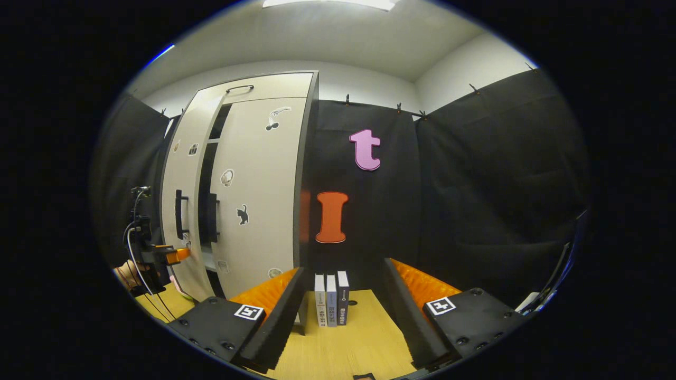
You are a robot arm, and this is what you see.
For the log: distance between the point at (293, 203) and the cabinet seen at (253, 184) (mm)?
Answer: 122 mm
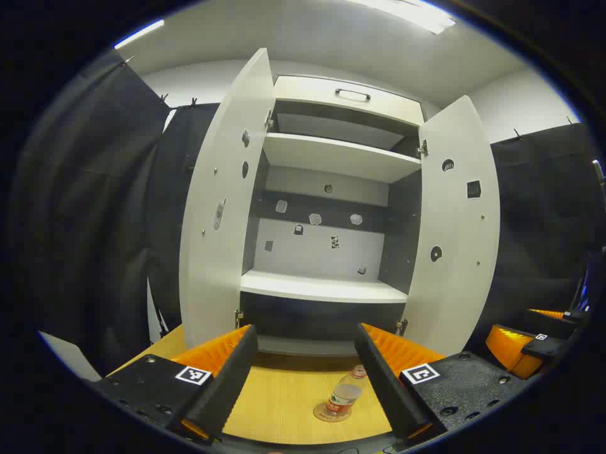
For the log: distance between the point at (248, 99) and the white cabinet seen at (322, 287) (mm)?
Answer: 563 mm
